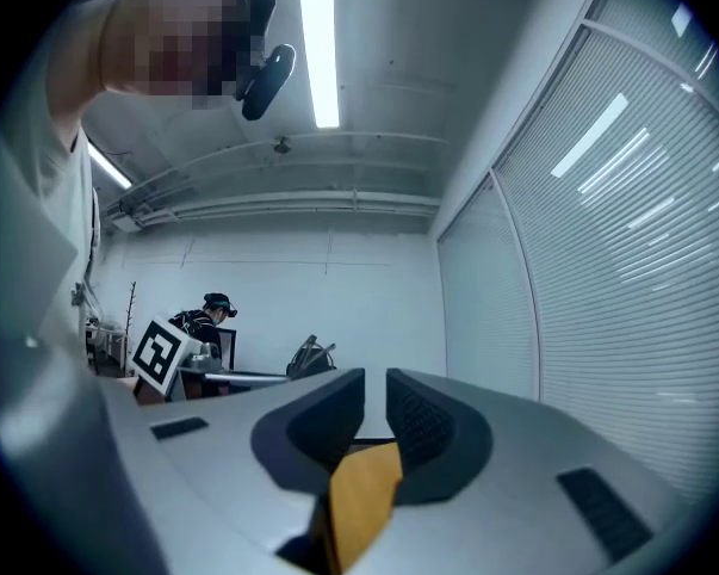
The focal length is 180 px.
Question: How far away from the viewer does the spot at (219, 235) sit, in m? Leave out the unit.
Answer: 2.47

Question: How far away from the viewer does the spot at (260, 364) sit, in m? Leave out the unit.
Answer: 1.95

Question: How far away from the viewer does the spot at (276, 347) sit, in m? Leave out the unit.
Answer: 2.00

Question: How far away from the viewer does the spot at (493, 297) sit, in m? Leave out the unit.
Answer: 1.04

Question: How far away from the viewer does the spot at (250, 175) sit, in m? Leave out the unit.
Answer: 2.40

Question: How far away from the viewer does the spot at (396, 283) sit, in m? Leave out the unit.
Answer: 2.15

